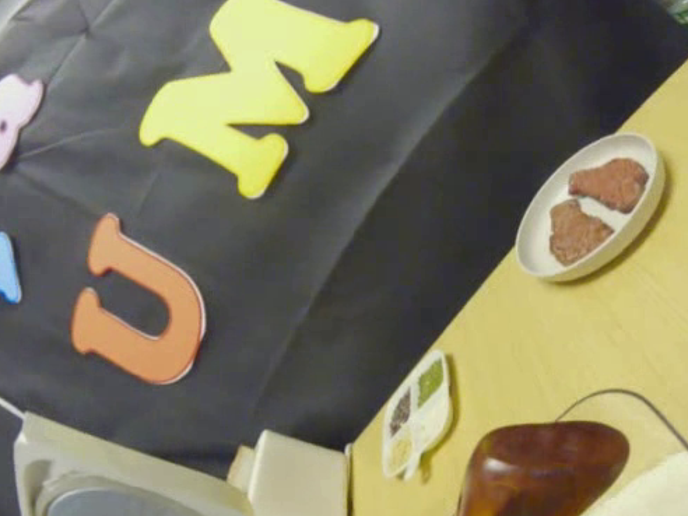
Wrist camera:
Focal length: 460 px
Operator: Determine whether the spoon seen at (523,495) is positioned at a distance of less than 3.3 cm from the camera. Write 1 for yes and 0 for no.
Robot: 0
Operator: Determine whether the spot at (593,197) is positioned at a distance of less than 87 cm from the camera. Write 1 for yes and 0 for no.
Robot: 1
Operator: Determine whether the spot at (164,330) is positioned at a distance of less than 60 cm from the camera. Write 1 for yes and 0 for no.
Robot: 0
Operator: Determine whether the spot at (302,488) is positioned at a distance of less than 100 cm from the camera. Write 1 for yes and 0 for no.
Robot: 1
Operator: Determine whether the spot at (269,336) is positioned at a distance of less than 180 cm from the camera. Write 1 for yes and 0 for no.
Robot: 1
Operator: Determine whether the spot at (360,417) is positioned at a distance of less than 100 cm from the camera. Write 1 for yes and 0 for no.
Robot: 1
Operator: Could you estimate how far the spot at (439,277) is from the camera? Answer in cm.
Robot: 70.0 cm.
Operator: Find the depth of the spot at (304,399). Answer in cm.
Robot: 81.6 cm.
